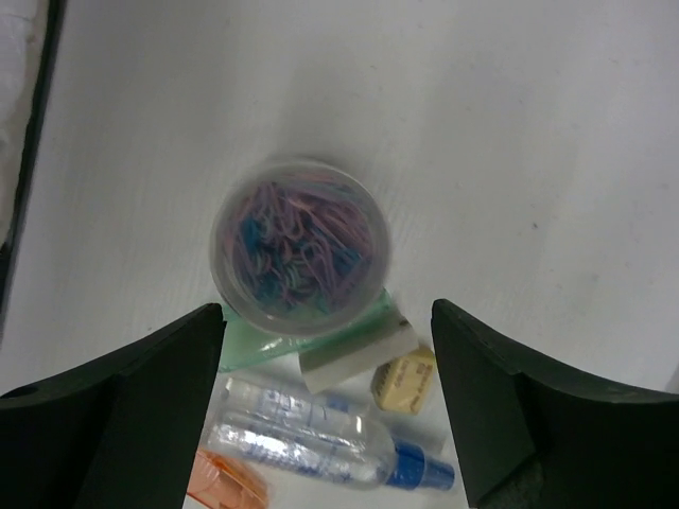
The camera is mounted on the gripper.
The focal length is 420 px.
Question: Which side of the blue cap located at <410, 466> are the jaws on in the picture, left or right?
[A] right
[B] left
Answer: B

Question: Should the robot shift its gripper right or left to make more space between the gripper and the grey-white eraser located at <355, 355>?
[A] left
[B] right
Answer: A

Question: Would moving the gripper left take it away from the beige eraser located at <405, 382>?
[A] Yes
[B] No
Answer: A

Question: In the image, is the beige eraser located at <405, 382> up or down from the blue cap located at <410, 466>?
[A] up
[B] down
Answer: A

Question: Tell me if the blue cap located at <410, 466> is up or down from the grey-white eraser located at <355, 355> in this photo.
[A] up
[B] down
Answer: B

